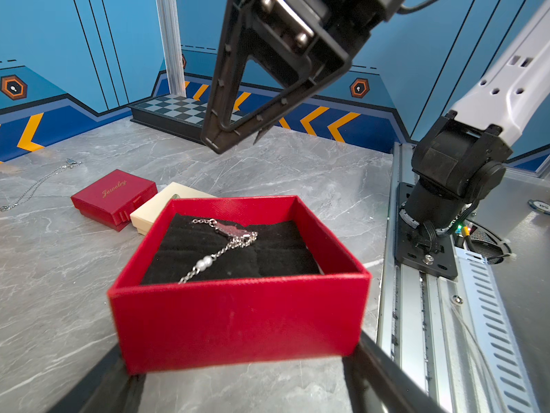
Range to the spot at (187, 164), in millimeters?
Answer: Close to 465 millimeters.
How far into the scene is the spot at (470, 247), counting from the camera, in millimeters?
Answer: Estimated at 382 millimeters.
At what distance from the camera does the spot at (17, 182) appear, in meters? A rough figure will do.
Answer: The spot at (17, 182) sits about 0.36 meters away.
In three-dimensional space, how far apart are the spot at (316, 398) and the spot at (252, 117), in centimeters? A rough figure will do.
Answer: I get 23 centimeters.
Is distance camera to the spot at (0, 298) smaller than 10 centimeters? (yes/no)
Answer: No
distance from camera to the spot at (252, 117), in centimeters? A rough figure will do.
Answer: 13 centimeters, roughly.
